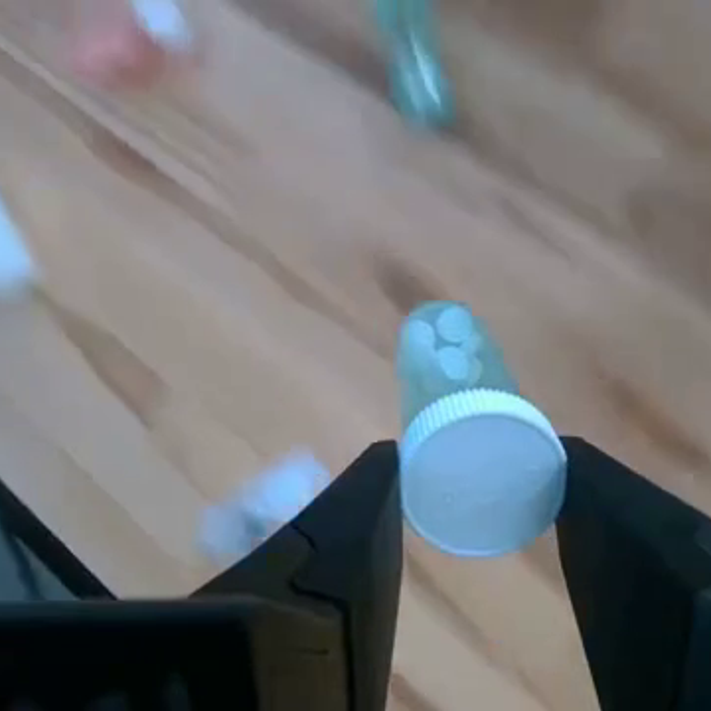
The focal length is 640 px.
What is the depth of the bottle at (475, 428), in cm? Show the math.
True span ~ 2.3 cm
Edge pixels: (401, 430), (551, 426)
Apparent span = sqrt((551 - 401)**2 + (430 - 426)**2) = 150 px
Distance from the camera = focal length * true span / apparent span = 640 * 2.3 / 150 = 9.8 cm
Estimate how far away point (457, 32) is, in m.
0.271
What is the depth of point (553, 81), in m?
0.259
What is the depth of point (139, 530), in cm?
35.7
